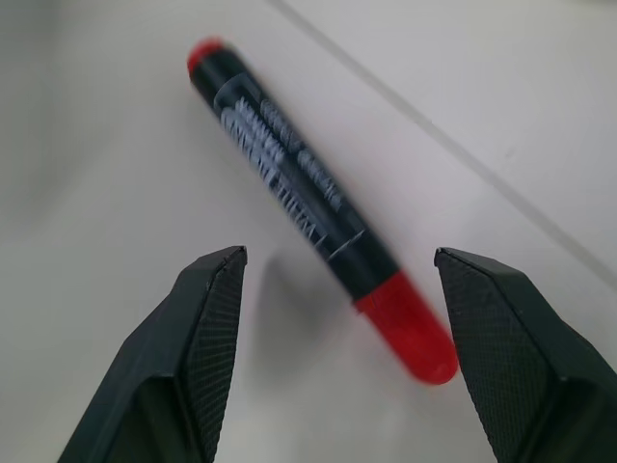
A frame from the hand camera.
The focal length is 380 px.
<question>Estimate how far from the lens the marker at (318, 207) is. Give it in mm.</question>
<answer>112</answer>
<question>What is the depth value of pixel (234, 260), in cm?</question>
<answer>9.1</answer>
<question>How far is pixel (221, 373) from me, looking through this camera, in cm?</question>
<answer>7.5</answer>
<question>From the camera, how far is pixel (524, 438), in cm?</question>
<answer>6.3</answer>
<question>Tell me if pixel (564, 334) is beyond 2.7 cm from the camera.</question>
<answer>yep</answer>
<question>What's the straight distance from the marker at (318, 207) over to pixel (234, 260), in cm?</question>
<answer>3.2</answer>
